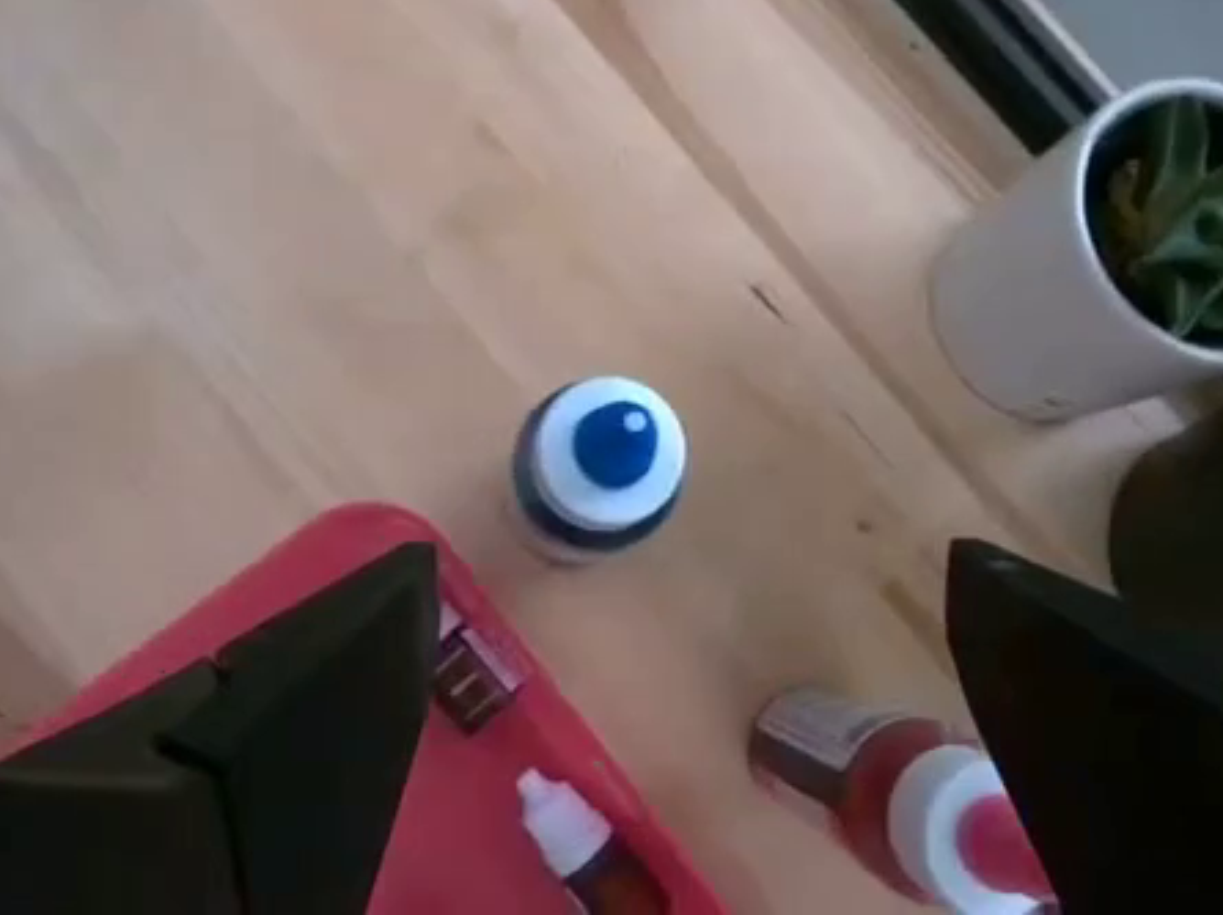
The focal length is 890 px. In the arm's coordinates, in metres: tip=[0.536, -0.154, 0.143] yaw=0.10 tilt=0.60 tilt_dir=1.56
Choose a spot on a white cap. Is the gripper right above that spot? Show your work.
White cap: pixel (564, 822)
Spot straight below the gripper: (621, 611)
Error right in the picture ≈ -0.014 m
Error up in the picture ≈ -0.052 m
Picture right, in the arm's axes = (cos(yaw), sin(yaw)) = (cos(0.10), sin(0.10)) = (0.995, 0.100)
Picture up, in the arm's axes = (-sin(yaw), cos(yaw)) = (-0.100, 0.995)
Move = error right · picture right + error up · picture up = -0.014 · (0.995, 0.100) + (-0.052) · (-0.100, 0.995) = (-0.009, -0.053) m
Goal = tip + move = (0.536, -0.154) + (-0.009, -0.053) = (0.527, -0.207) m
Length of the move = √((-0.009)² + (-0.053)²) = 0.054 m
Lined up (within 0.02 m)? 0.054 ≥ 0.02, so no
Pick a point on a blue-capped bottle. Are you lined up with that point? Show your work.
Blue-capped bottle: pixel (600, 435)
Spot straight below the gripper: (621, 611)
Error right in the picture ≈ -0.011 m
Error up in the picture ≈ 0.026 m
Picture right, in the arm's axes = (cos(yaw), sin(yaw)) = (cos(0.10), sin(0.10)) = (0.995, 0.100)
Picture up, in the arm's axes = (-sin(yaw), cos(yaw)) = (-0.100, 0.995)
Move = error right · picture right + error up · picture up = -0.011 · (0.995, 0.100) + 0.026 · (-0.100, 0.995) = (-0.014, 0.025) m
Goal = tip + move = (0.536, -0.154) + (-0.014, 0.025) = (0.522, -0.129) m
Length of the move = √((-0.014)² + 0.025²) = 0.029 m
Lined up (within 0.02 m)? 0.029 ≥ 0.02, so no
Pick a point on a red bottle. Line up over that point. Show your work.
Red bottle: pixel (900, 778)
Spot straight below the gripper: (621, 611)
Error right in the picture ≈ 0.048 m
Error up in the picture ≈ -0.034 m
Picture right, in the arm's axes = (cos(yaw), sin(yaw)) = (cos(0.10), sin(0.10)) = (0.995, 0.100)
Picture up, in the arm's axes = (-sin(yaw), cos(yaw)) = (-0.100, 0.995)
Move = error right · picture right + error up · picture up = 0.048 · (0.995, 0.100) + (-0.034) · (-0.100, 0.995) = (0.051, -0.029) m
Goal = tip + move = (0.536, -0.154) + (0.051, -0.029) = (0.587, -0.183) m
Length of the move = √(0.051² + (-0.029)²) = 0.059 m
Already lined up (within 0.02 m)? 0.059 ≥ 0.02, so no
